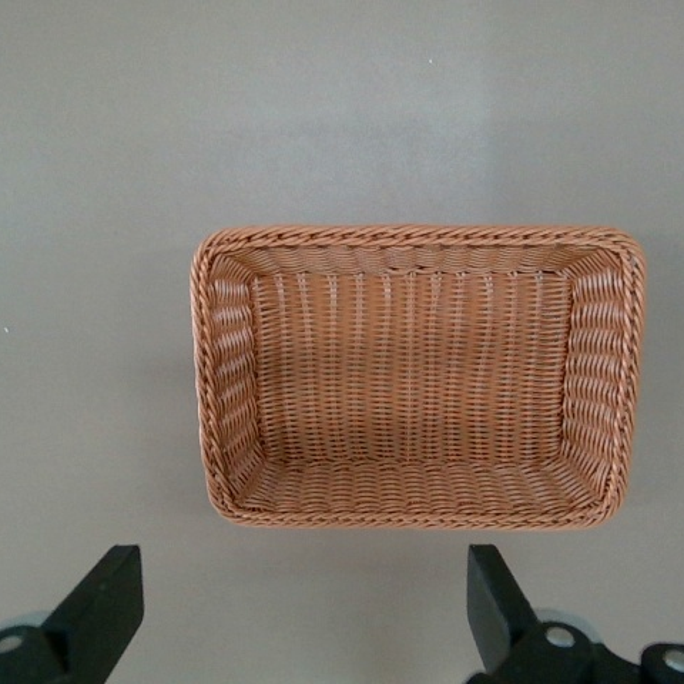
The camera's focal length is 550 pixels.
What's the lateral misalignment of the brown wicker basket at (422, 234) relative to the jaws?
A) 7 cm to the left
B) 7 cm to the right
Answer:
B) 7 cm to the right
Going 60 cm along the direction the fingers point: short of the brown wicker basket still?
A) Yes
B) No
Answer:
B) No
Should the arm shift up or down, in the image from its camera, to be aimed at the brown wicker basket?
A) up
B) down
Answer:
A) up
